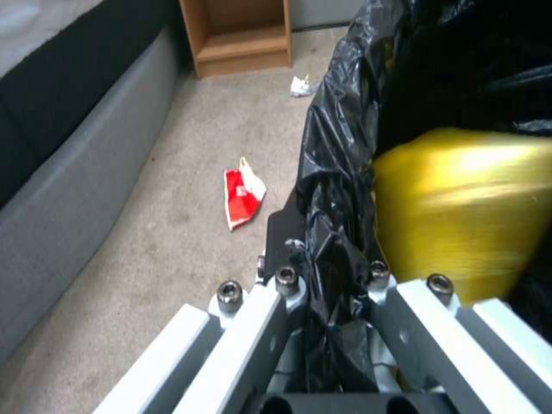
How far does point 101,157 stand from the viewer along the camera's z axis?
2.090 feet

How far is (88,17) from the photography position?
60.6cm

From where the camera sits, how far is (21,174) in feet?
1.612

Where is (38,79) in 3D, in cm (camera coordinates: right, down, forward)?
(-43.0, -17.9, 50.8)

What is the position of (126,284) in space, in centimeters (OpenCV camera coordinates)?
(-31.2, 11.6, 58.7)

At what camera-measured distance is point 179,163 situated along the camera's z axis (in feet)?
2.685

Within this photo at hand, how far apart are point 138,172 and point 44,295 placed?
0.326 m

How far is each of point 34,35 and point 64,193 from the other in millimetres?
213

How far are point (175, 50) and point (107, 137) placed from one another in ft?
1.590

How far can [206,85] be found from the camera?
1.096 m

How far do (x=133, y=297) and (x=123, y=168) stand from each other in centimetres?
28.2

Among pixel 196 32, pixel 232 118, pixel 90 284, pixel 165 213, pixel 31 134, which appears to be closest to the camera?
pixel 31 134

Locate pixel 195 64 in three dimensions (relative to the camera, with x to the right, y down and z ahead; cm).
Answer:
(-31.8, -43.8, 111.9)

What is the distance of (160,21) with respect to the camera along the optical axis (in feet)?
3.002

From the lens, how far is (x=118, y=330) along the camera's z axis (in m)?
0.527

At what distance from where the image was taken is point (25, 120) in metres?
0.491

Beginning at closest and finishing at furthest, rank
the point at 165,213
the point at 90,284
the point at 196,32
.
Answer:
1. the point at 90,284
2. the point at 165,213
3. the point at 196,32

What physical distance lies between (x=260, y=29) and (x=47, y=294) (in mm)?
1029

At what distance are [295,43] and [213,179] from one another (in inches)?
28.59

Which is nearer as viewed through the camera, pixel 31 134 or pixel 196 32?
pixel 31 134

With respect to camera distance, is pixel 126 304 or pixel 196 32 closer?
pixel 126 304

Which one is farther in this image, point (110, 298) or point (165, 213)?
point (165, 213)

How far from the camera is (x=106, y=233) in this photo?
0.674 m
